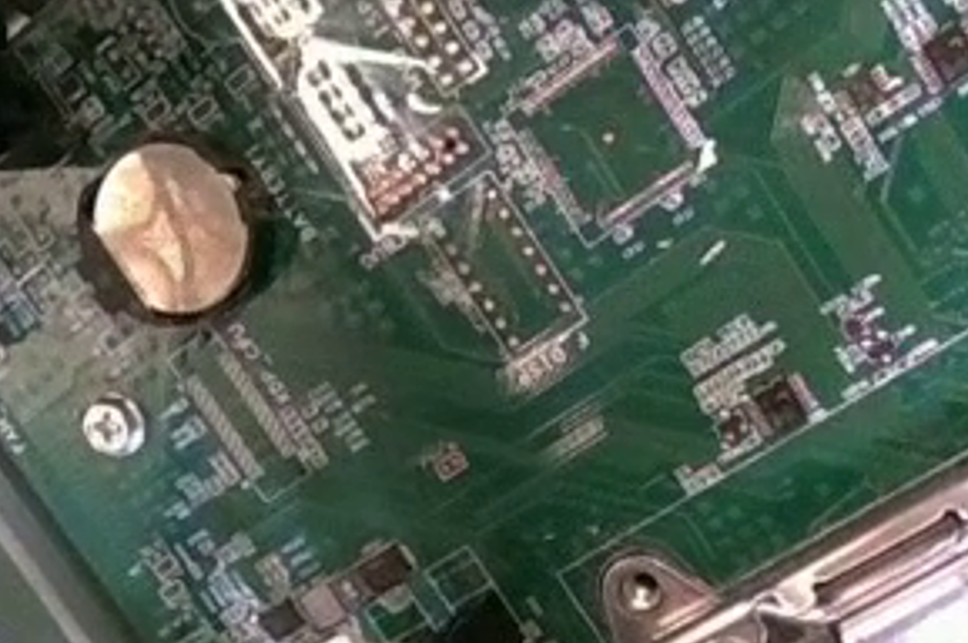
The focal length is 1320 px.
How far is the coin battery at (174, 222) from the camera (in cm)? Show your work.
True size ≈ 2.1 cm
Endpoints: (124, 151), (229, 298)
Size in pixels = √((229 − 124)² + (298 − 151)²) = 181 px
Depth = focal length × true size ÷ size in pixels = 1320 × 2.1 ÷ 181 = 15.3 cm
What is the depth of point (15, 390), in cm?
17.1
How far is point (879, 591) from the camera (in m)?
0.147
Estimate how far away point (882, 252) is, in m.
0.143
